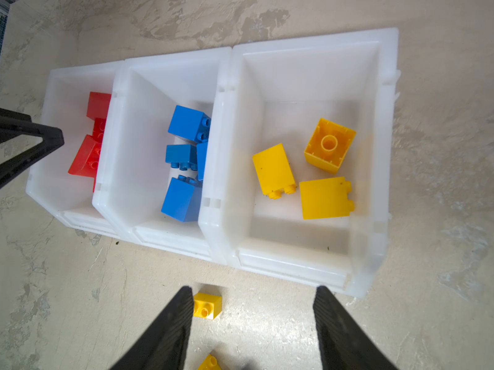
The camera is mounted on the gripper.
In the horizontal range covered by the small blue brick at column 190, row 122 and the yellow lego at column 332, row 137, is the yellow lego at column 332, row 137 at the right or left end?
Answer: Right
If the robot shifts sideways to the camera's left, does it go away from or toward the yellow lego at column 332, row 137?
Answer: Away from
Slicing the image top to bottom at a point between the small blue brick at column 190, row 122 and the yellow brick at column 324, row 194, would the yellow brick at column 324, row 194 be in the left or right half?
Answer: Right
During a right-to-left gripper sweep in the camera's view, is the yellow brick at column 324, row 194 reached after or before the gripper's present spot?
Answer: Before
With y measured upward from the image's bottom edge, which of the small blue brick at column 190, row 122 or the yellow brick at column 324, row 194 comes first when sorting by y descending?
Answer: The small blue brick
